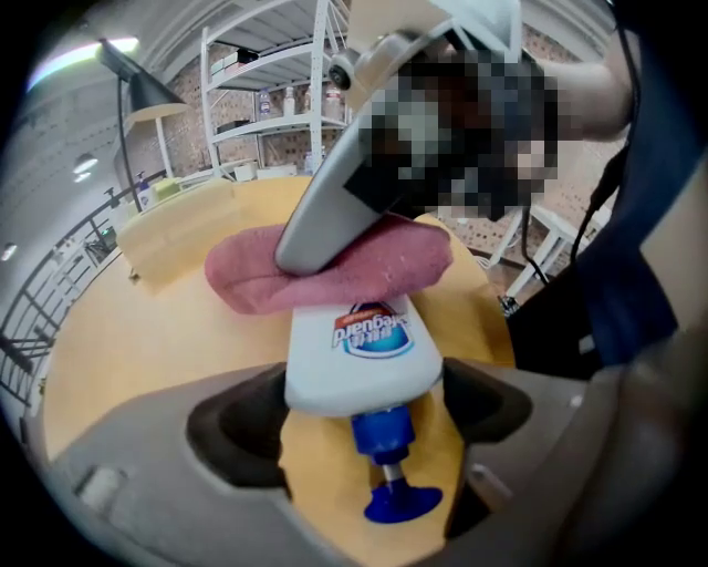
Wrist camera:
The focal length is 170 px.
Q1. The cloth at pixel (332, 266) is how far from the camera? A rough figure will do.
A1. roughly 10 centimetres

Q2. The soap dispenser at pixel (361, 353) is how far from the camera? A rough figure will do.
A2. roughly 7 centimetres

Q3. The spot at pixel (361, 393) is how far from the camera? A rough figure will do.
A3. roughly 6 centimetres

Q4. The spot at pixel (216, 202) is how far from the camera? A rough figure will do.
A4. roughly 22 centimetres

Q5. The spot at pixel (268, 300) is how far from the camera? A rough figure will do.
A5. roughly 10 centimetres

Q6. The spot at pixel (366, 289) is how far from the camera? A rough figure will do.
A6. roughly 9 centimetres

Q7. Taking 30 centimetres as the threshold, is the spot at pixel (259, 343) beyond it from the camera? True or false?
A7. false

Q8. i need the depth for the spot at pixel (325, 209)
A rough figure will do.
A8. roughly 7 centimetres

